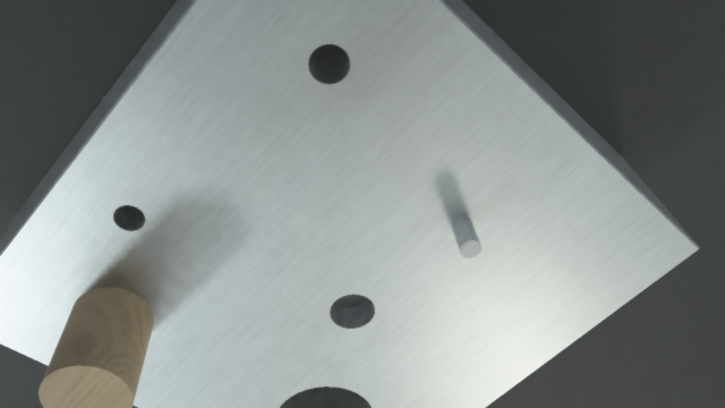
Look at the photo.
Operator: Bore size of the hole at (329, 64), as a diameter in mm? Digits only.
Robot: 9
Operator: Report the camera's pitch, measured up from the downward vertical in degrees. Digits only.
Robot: 33
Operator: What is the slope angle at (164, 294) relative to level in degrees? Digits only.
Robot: 0
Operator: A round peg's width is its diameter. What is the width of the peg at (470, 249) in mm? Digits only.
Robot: 5
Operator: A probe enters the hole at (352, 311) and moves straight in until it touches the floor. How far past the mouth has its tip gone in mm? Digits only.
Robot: 9
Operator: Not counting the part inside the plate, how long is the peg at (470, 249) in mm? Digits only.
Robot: 11
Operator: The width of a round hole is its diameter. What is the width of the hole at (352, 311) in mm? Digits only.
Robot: 12
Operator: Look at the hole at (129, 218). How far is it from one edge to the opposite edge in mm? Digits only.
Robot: 8
